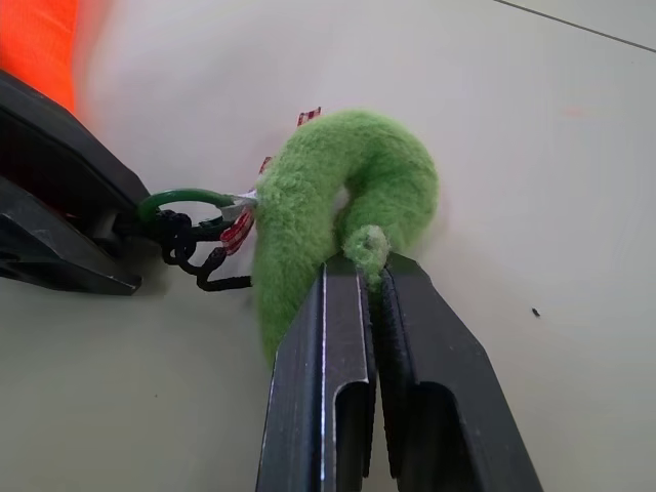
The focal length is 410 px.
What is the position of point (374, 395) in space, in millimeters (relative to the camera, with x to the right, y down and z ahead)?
(8, 23, 61)

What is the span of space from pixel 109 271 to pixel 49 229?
0.02m

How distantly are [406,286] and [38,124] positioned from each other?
0.09 m

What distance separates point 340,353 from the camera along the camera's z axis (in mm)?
62

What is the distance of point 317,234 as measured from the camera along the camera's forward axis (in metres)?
0.09

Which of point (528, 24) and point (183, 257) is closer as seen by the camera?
point (183, 257)

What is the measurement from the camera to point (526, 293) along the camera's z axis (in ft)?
0.35

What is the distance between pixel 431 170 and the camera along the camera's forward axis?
0.10 meters

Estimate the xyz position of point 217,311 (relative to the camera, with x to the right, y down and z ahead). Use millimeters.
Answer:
(-28, 17, 107)

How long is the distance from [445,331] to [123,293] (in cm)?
8.4

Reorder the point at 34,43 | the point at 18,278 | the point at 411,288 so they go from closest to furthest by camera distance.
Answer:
the point at 411,288 < the point at 18,278 < the point at 34,43

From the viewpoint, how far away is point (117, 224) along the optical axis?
0.11 m

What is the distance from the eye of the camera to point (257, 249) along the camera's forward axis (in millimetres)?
95

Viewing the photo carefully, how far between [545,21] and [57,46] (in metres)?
0.22

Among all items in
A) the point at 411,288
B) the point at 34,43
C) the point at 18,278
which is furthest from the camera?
the point at 34,43

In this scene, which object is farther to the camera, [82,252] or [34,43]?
[34,43]

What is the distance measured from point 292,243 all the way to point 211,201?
2.4 cm

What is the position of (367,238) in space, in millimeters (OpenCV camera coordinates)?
(10, -2, 91)

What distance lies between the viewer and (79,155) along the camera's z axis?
0.10 metres

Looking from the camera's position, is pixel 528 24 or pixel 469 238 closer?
pixel 469 238

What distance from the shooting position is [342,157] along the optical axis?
10.0 centimetres

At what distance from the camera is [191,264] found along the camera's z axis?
0.367 feet

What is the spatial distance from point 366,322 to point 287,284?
0.03 m
